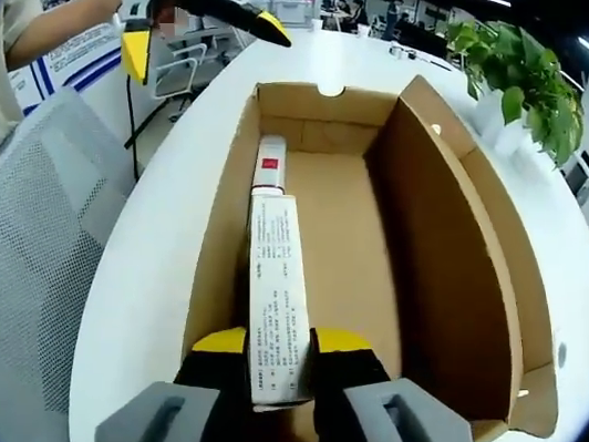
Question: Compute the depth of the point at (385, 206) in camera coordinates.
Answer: The point at (385, 206) is at a depth of 8.9 inches.

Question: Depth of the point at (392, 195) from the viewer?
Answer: From the viewpoint of this photo, the point at (392, 195) is 8.8 inches away.

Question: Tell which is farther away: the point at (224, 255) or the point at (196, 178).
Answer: Out of the point at (224, 255) and the point at (196, 178), the one further from the camera is the point at (196, 178).

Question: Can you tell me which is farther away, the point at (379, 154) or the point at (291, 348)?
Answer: From the camera's viewpoint, the farther of the point at (379, 154) and the point at (291, 348) is the point at (379, 154).

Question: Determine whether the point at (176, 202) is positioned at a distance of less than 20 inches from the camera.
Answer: yes

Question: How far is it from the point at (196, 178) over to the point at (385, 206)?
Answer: Going straight from the point at (196, 178) to the point at (385, 206) covers 8.1 inches.

